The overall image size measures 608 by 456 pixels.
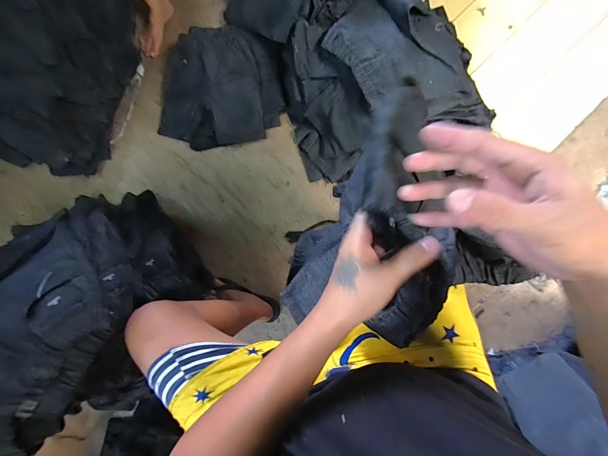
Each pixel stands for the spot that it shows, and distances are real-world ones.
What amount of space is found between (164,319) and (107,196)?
0.808m

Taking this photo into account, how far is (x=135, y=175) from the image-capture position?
3.798ft

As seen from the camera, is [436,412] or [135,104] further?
[135,104]

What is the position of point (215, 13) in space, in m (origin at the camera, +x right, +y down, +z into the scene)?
(-0.374, -0.902, 1.235)

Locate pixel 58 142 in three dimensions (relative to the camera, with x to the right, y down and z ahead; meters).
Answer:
(-0.916, -0.318, 1.095)

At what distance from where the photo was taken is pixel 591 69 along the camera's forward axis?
3.632ft

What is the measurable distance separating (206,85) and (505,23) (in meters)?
1.167

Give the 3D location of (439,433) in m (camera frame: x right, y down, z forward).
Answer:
(0.109, 0.165, 0.236)

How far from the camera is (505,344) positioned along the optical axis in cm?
95.4

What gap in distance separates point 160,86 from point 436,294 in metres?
1.309

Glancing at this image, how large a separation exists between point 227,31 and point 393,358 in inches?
48.63

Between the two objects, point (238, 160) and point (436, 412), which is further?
point (238, 160)

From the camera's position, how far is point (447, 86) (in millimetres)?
894

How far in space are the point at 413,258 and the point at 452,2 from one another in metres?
1.390

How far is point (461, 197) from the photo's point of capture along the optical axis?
0.212 meters

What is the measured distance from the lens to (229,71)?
1099 millimetres

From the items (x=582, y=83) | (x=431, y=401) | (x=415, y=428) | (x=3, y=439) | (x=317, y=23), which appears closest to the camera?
(x=415, y=428)

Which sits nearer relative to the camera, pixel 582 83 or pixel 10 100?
pixel 10 100

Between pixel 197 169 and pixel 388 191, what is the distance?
3.371 ft

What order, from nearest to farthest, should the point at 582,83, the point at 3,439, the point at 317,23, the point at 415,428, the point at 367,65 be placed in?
the point at 415,428 → the point at 3,439 → the point at 367,65 → the point at 317,23 → the point at 582,83

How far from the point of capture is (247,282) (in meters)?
1.110

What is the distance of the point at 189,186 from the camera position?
1.143 m

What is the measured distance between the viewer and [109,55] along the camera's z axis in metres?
1.041
